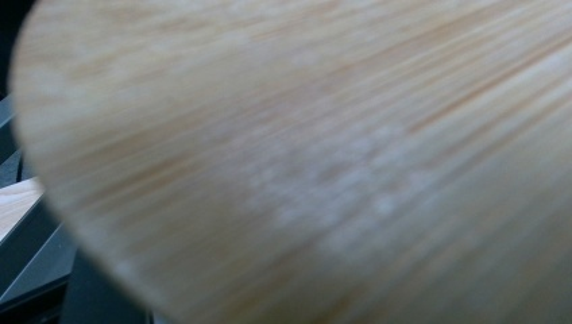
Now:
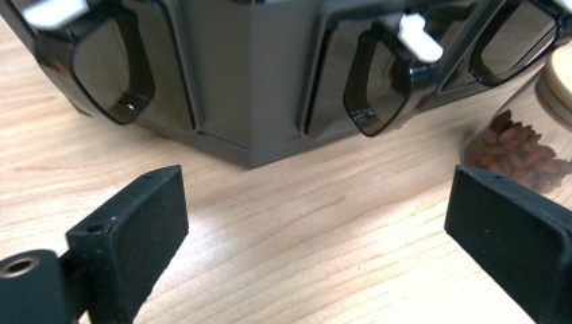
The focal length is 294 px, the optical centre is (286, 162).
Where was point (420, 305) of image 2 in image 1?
out of view
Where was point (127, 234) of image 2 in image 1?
on the gripper
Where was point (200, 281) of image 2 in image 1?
out of view
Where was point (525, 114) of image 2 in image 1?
out of view
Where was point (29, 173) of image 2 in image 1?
out of view
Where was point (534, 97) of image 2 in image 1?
out of view
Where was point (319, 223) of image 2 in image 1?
out of view
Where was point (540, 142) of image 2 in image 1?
out of view
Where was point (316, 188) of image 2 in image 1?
out of view
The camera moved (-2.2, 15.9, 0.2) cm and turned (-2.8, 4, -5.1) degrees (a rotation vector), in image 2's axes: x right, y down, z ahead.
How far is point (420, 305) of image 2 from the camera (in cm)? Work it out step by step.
Match in image 1: out of view, so can't triangulate
Estimated depth ≈ 16.7 cm
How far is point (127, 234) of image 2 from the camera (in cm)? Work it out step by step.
Match in image 1: it moves with the camera, so can't triangulate
Estimated depth ≈ 6.4 cm
